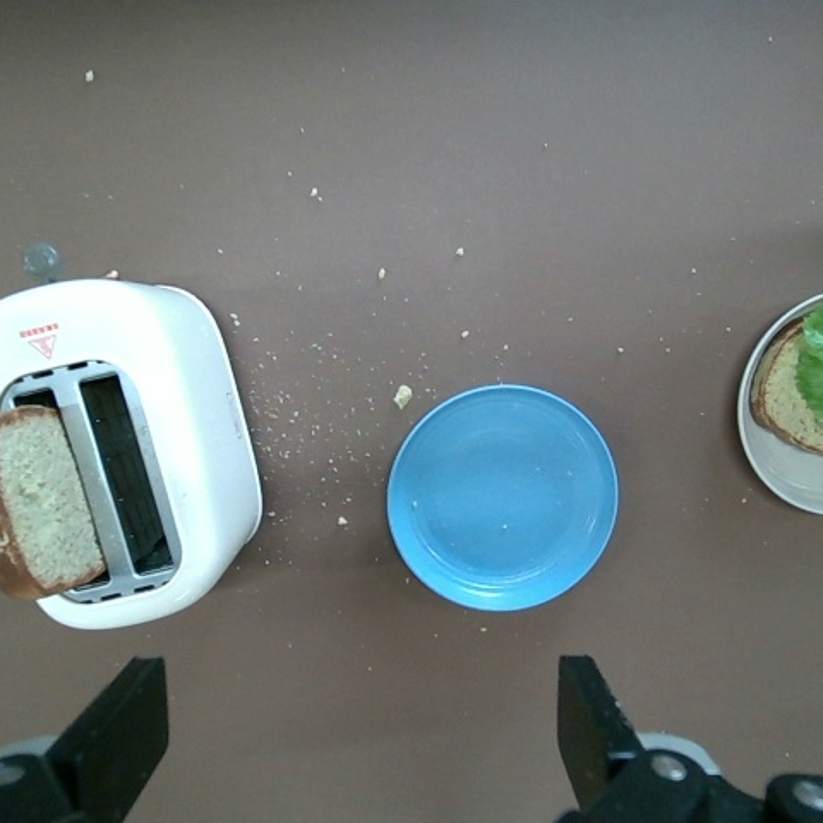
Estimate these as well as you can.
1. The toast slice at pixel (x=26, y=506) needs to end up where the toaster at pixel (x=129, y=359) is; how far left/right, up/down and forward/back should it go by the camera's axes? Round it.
0.03 m to the right, 0.08 m up, 0.05 m forward
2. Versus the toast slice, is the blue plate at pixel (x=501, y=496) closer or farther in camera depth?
farther
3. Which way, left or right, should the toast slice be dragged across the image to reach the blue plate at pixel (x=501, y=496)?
right
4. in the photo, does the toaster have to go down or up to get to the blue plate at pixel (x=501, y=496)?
down
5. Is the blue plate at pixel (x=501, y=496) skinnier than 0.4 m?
yep
